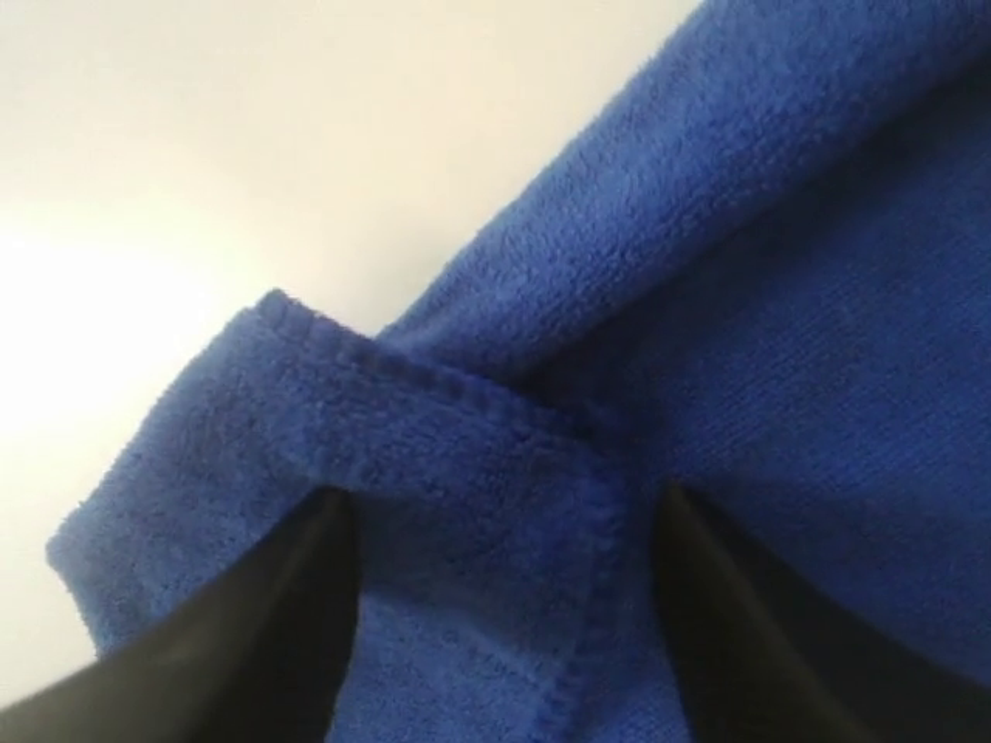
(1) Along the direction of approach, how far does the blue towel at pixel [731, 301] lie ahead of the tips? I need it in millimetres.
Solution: 16 mm
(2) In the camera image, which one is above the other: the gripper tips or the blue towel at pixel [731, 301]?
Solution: the blue towel at pixel [731, 301]
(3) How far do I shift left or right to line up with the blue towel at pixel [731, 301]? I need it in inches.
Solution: 1.4 in to the right
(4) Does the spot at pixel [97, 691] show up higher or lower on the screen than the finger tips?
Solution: lower
